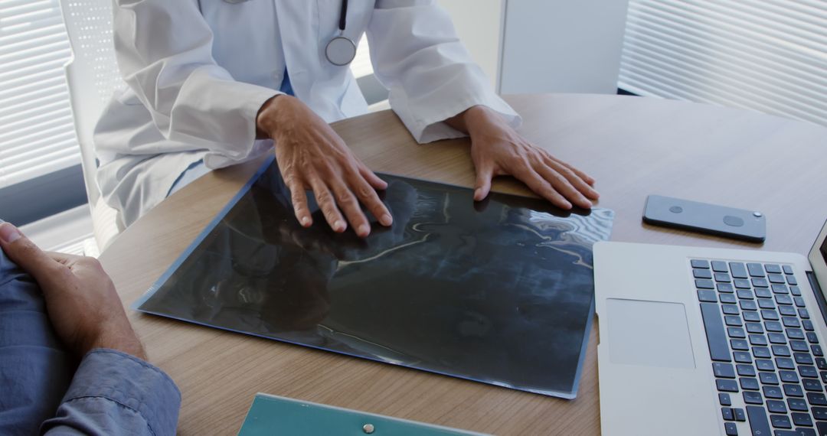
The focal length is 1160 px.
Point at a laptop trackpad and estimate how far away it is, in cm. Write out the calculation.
Pixel: (649, 333)
Edges: (608, 317), (691, 349)
Apparent size = √((691 − 608)² + (349 − 317)²) = 89 px
Physical size ≈ 8.5 cm
Depth = focal length × physical size ÷ apparent size = 1160 × 8.5 ÷ 89 = 110.8 cm
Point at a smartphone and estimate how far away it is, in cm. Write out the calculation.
Pixel: (705, 218)
Edges: (645, 207), (766, 229)
Apparent size = √((766 − 645)² + (229 − 207)²) = 123 px
Physical size ≈ 13.3 cm
Depth = focal length × physical size ÷ apparent size = 1160 × 13.3 ÷ 123 = 125.4 cm
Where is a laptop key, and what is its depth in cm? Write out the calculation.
Pixel: (714, 332)
Edges: (707, 303), (723, 361)
Apparent size = √((723 − 707)² + (361 − 303)²) = 60 px
Physical size ≈ 5.7 cm
Depth = focal length × physical size ÷ apparent size = 1160 × 5.7 ÷ 60 = 110.2 cm
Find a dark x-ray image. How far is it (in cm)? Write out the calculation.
Pixel: (400, 283)
Edges: (172, 267), (592, 297)
Apparent size = √((592 − 172)² + (297 − 267)²) = 421 px
Physical size ≈ 42.2 cm
Depth = focal length × physical size ÷ apparent size = 1160 × 42.2 ÷ 421 = 116.3 cm
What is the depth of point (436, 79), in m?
1.496
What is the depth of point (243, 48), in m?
1.516
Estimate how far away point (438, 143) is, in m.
1.427
